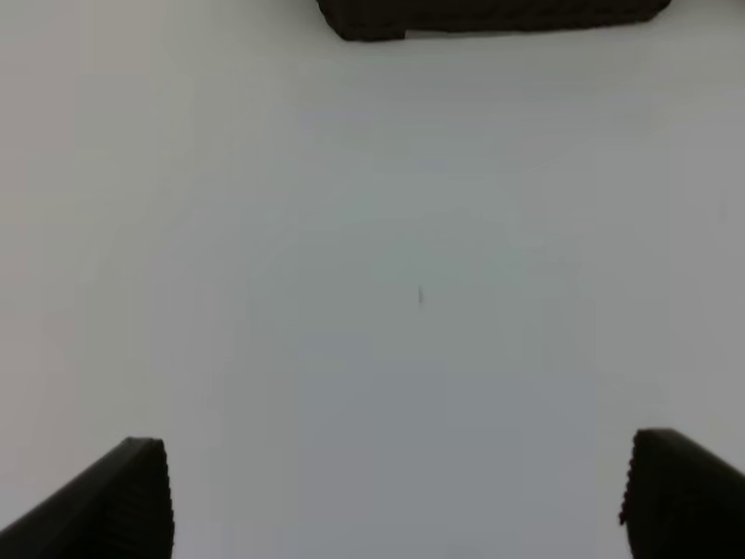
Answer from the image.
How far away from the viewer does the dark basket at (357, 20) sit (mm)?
442 millimetres
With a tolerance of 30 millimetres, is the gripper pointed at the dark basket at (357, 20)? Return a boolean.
false
